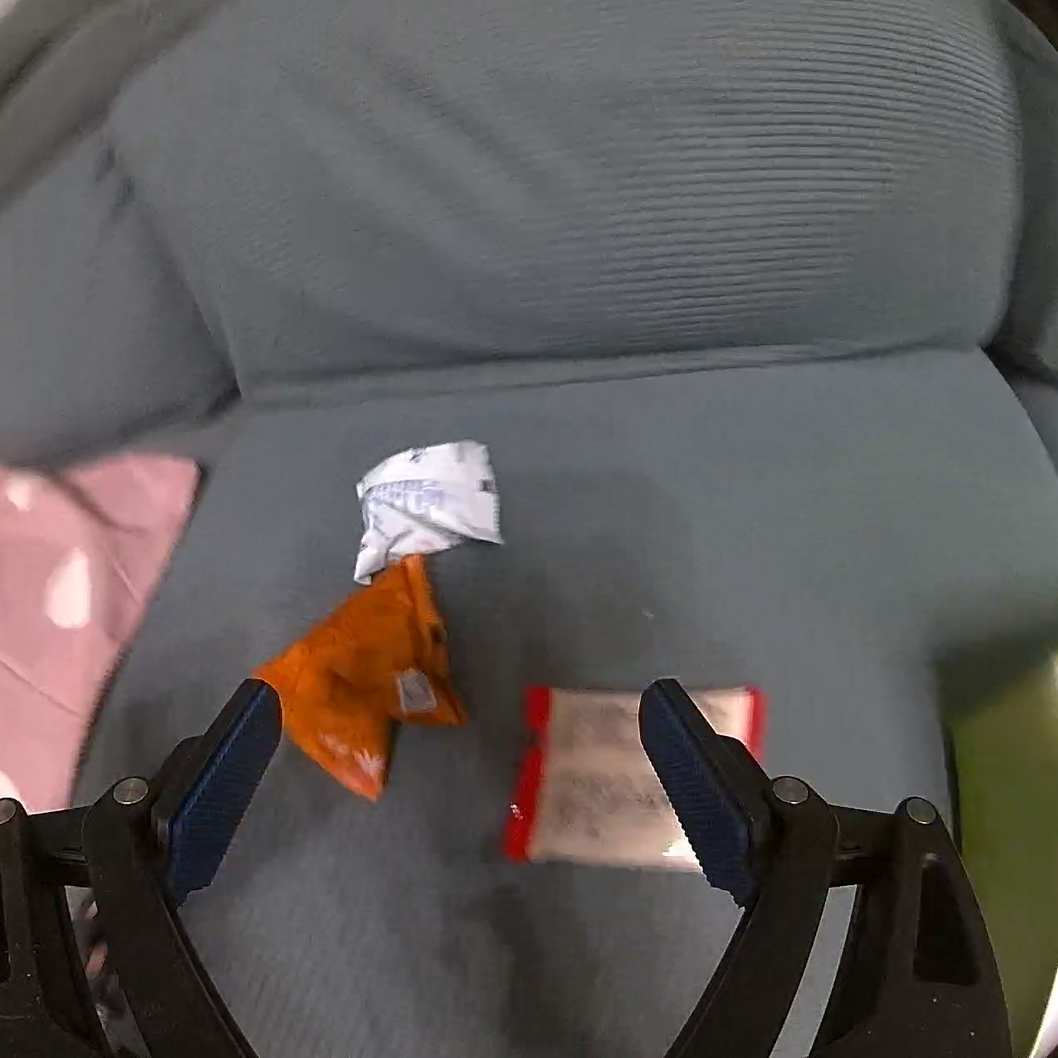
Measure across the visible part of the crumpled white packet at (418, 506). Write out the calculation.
True span ≈ 7.2 cm
Edges: (363, 523), (497, 483)
Apparent span = √((497 − 363)² + (523 − 483)²) = 140 px
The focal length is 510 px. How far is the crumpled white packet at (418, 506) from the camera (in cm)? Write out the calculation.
Depth = focal length × true span / apparent span = 510 × 7.2 / 140 = 26.2 cm
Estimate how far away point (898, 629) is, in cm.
17.8
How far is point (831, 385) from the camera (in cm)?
26.9
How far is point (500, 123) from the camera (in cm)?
20.7
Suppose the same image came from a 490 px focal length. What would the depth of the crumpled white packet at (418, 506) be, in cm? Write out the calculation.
Depth = focal length × true span / apparent span = 490 × 7.2 / 140 = 25.2 cm
